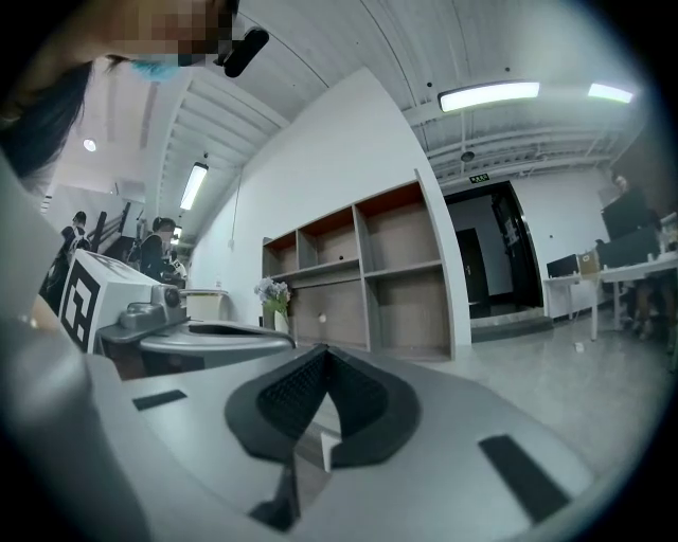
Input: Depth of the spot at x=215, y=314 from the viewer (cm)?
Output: Approx. 120.1 centimetres
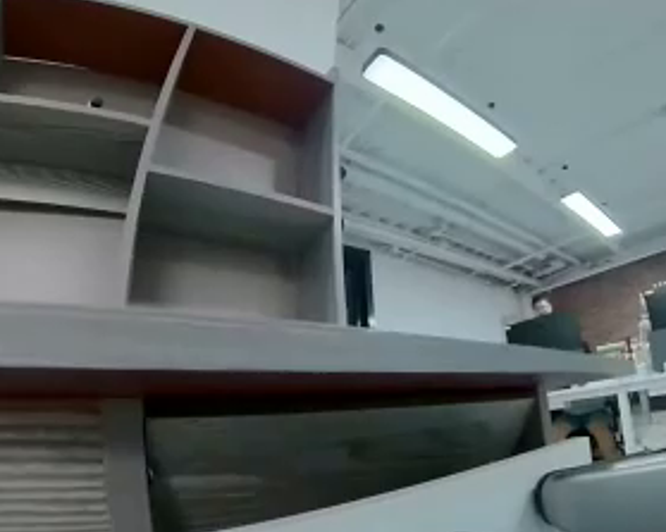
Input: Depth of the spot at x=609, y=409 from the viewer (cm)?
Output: Approx. 196.3 centimetres
